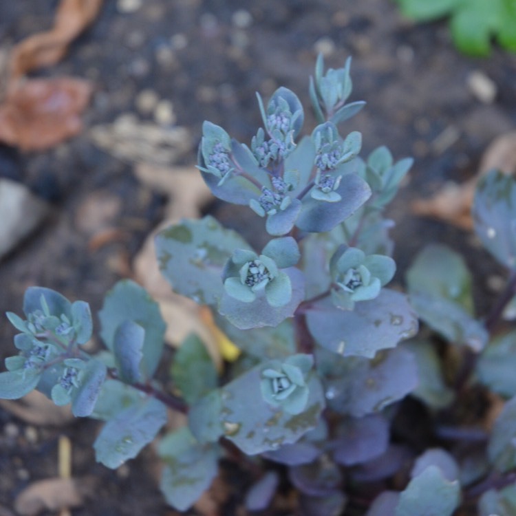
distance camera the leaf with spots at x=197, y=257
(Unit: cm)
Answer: The camera is 39.1 centimeters from the leaf with spots at x=197, y=257.
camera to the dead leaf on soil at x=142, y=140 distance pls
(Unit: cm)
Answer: Roughly 58.1 centimeters from the viewpoint.
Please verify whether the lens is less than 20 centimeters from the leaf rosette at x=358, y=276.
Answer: No
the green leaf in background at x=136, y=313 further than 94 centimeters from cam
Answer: No
